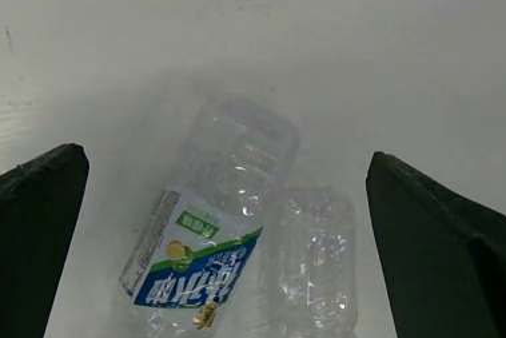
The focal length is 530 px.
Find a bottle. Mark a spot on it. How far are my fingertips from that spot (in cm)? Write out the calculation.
Where the fingertips would meet: at (224, 158), depth ~ 14.9 cm
Bottle: at (199, 235), depth ~ 30.4 cm
Ahead = object depth - fingertip depth = 30.4 - 14.9 = 15.5 cm
Right of the fingertips ~ -2.1 cm
Down from the fingertips ~ 6.2 cm
Straight-line distance = sqrt(ahead**2 + right**2 + down**2) = sqrt(15.5**2 + (-2.1)**2 + 6.2**2) = 16.8 cm
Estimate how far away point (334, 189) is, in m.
0.404
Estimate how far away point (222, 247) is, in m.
0.309
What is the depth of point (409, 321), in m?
0.111
